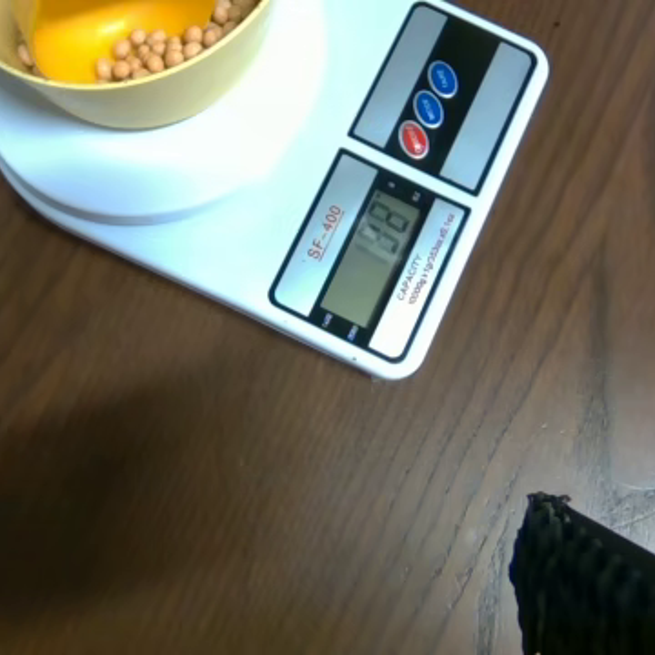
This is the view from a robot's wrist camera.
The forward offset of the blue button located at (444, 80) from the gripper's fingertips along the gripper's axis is 18.3 centimetres.
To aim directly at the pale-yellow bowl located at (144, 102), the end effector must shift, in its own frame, up.
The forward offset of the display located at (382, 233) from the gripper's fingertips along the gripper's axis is 14.6 centimetres.
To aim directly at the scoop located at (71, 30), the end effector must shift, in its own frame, up.
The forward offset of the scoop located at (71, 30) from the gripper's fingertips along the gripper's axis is 16.9 centimetres.
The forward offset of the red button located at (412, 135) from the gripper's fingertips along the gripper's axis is 17.0 centimetres.
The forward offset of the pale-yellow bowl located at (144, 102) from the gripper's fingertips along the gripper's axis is 13.6 centimetres.
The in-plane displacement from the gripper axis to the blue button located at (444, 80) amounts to 8.0 centimetres to the right and 5.8 centimetres up.
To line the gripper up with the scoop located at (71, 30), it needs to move 6.2 centimetres to the left.
